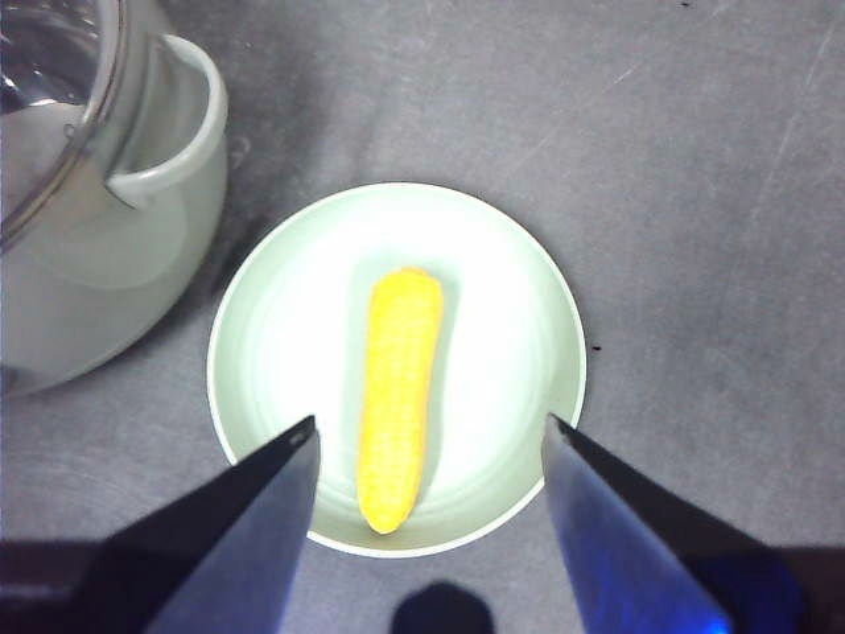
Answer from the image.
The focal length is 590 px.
**Swinging the camera to the left, is the lid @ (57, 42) lost from view later or earlier than the middle of the current shot? Return JSON.**
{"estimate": "later"}

**Suppose a pointer is wrongly resting on the lid instead of the corn. To fix it, should it slide left or right in the picture? Return JSON.**
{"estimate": "right"}

**When handing tools across in bottom-to-top image order, which of the lid or the corn passes over first? Return JSON.**
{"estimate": "the corn"}

